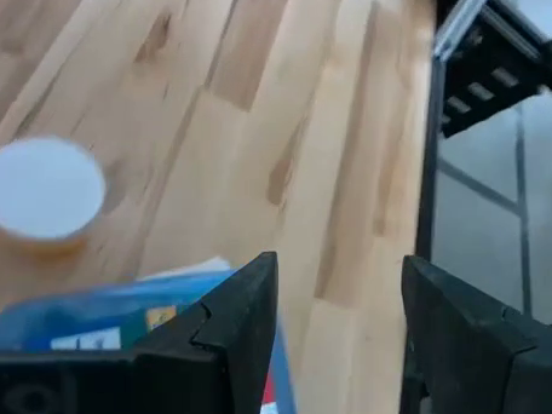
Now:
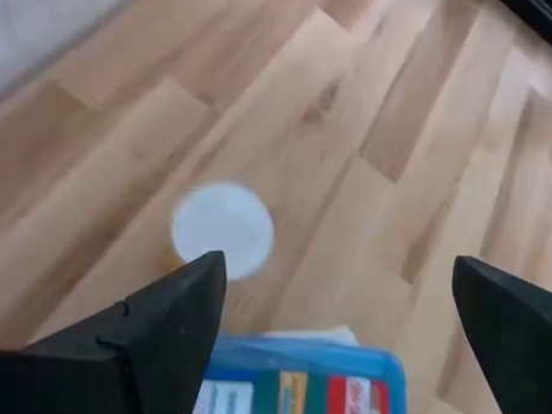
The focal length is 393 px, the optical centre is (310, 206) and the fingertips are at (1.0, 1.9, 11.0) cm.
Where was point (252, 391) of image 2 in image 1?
[119, 333]
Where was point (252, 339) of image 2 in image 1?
[118, 288]
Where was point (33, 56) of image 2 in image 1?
out of view
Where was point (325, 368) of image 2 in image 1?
[192, 297]
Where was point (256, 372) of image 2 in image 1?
[120, 316]
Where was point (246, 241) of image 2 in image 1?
[74, 194]
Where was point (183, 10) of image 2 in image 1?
out of view
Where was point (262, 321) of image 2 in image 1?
[130, 269]
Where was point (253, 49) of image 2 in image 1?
out of view
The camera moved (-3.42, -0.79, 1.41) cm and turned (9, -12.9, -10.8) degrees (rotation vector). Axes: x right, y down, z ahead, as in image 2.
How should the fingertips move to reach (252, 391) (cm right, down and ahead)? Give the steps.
In image 1: (119, 333)
Lens distortion: small
Corrected for the turn = (119, 333) rotated by (-9, 12.9, 10.8) degrees = (187, 361)
Shift in x = 187 - 252 = -65 px
Pixels from centre = 187 - 310 = -123 px
Depth = (focal length × move right - pixels from centre × move ahead) / shift = (393 × (-3.42) - (-123) × 1.41) / (-65) = (-1344.06 - (-173.43)) / (-65) = -1170.63 / (-65) = 18.0 cm
Right of the camera = (x - centre x) × depth / focal length = (252 - 310) × 18.0 / 393 = -2.7 cm
Down from the camera = (y - centre y) × depth / focal length = (391 - 206) × 18.0 / 393 = 8.5 cm
Offset = (right, down, depth) - fingertips = (-2.7, 8.5, 18.0) - (1.0, 1.9, 11.0) = (-3.7, 6.6, 7.0) cm
Would the fingertips close on that exact spot? no
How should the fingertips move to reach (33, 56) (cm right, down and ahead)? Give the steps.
In image 1: out of view, so can't triangulate
Depth ≈ 21.4 cm
Right of the camera ≈ -15.3 cm
Down from the camera ≈ -8.3 cm
Offset = (right, down, depth) - fingertips = (-15.3, -8.3, 21.4) - (1.0, 1.9, 11.0) = (-16.3, -10.2, 10.4) cm
Would the fingertips close on that exact spot? no
